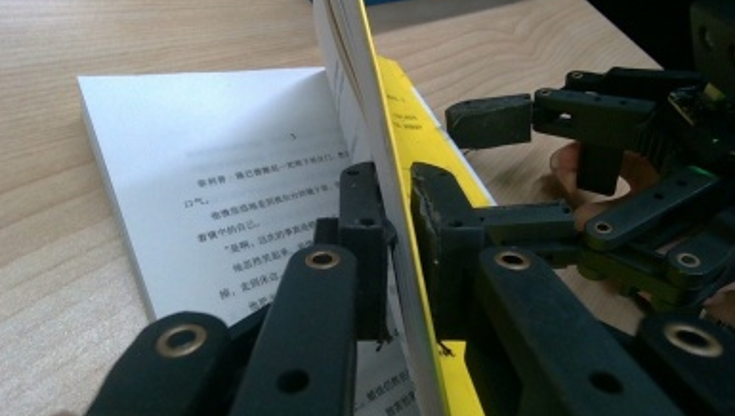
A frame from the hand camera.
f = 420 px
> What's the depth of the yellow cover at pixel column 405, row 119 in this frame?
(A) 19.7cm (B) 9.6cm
A
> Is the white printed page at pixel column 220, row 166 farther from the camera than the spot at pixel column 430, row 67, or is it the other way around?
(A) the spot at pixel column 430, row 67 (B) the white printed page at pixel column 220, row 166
A
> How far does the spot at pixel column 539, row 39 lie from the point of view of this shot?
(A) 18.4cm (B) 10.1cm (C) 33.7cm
C
